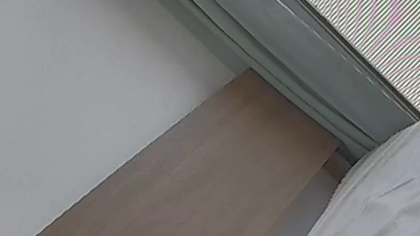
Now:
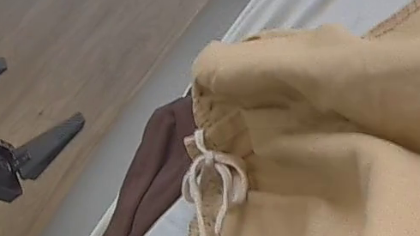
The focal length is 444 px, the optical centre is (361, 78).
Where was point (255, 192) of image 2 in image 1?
out of view
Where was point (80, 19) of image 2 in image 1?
out of view
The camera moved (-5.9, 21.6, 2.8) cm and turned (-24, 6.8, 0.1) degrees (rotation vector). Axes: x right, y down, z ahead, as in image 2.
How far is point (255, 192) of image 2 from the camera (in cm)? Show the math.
Match in image 1: out of view, so can't triangulate
Depth by eye ≈ 33.0 cm
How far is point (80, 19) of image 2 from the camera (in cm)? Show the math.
Match in image 1: out of view, so can't triangulate
Depth by eye ≈ 87.6 cm
